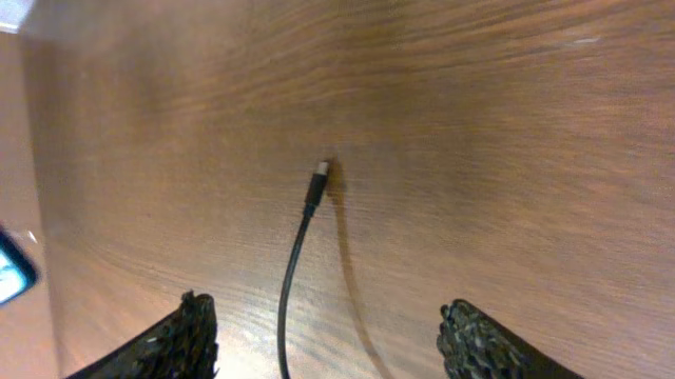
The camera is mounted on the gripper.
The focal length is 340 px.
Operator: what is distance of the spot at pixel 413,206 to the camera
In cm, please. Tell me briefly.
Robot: The spot at pixel 413,206 has a depth from the camera of 16.8 cm.
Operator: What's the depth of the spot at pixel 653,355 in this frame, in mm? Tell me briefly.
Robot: In camera coordinates, the spot at pixel 653,355 has a depth of 116 mm.
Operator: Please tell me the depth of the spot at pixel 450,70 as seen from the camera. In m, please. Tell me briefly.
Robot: Seen from the camera, the spot at pixel 450,70 lies at a depth of 0.151 m.
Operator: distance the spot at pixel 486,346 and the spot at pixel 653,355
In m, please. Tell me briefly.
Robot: From the spot at pixel 486,346 to the spot at pixel 653,355 it is 0.090 m.
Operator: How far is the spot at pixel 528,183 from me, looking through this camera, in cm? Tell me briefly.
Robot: From the viewpoint of this photo, the spot at pixel 528,183 is 13.5 cm away.
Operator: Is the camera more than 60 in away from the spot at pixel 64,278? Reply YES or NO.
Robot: NO.
